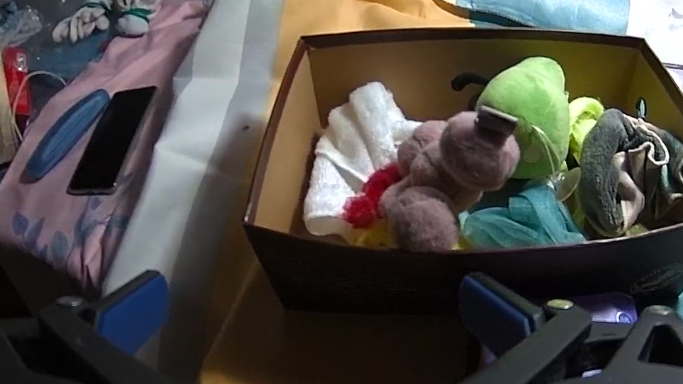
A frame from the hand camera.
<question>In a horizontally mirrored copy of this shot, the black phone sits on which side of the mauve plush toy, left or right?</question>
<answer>Right.</answer>
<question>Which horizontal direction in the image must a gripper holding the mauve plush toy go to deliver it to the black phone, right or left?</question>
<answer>Left.</answer>
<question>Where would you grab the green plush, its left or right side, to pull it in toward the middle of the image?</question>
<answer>Left.</answer>
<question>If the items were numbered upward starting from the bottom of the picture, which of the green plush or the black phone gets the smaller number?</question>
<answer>The black phone.</answer>
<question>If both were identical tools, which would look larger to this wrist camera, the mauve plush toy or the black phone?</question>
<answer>The mauve plush toy.</answer>
